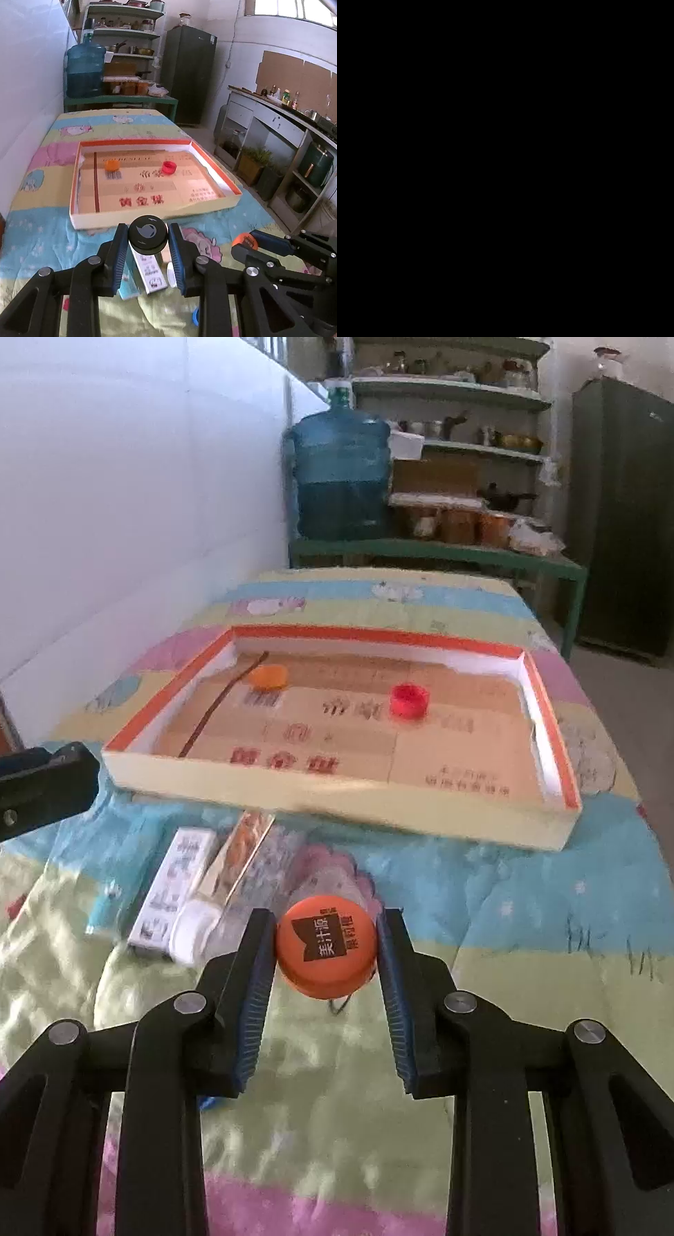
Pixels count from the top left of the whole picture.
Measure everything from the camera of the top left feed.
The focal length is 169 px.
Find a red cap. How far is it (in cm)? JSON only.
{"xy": [169, 167], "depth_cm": 36.7}
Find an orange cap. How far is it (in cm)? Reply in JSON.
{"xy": [111, 165], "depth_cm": 32.8}
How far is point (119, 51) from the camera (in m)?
1.707
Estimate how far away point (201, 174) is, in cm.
37.0
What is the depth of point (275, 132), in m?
1.204
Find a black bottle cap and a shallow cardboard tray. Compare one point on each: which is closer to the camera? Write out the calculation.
Black bottle cap: at (148, 236), depth ≈ 11.6 cm
Shallow cardboard tray: at (141, 176), depth ≈ 33.0 cm
Compare the depths: 11.6 < 33.0
Closer to the camera: black bottle cap
